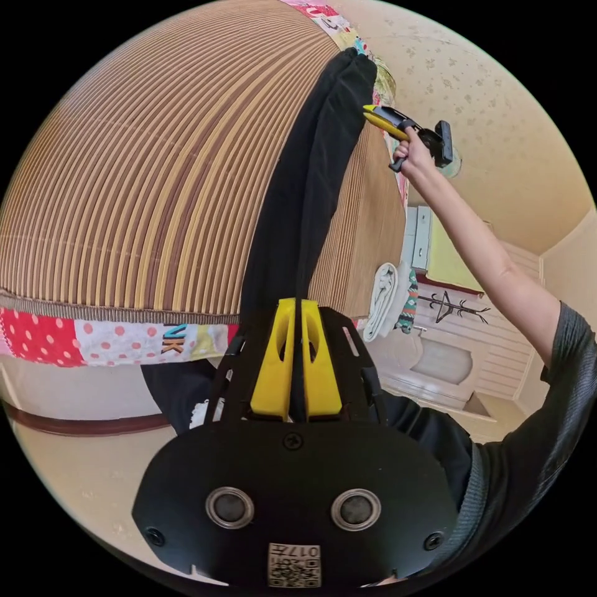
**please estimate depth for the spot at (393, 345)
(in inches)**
Somewhere near 100.5 in.

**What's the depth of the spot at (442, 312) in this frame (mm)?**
Its depth is about 2037 mm.

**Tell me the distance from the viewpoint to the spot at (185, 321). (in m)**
0.231 m or so.

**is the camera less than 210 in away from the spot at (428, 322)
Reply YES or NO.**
YES

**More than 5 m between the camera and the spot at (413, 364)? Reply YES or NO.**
NO

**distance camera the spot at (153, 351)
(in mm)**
Around 211 mm.

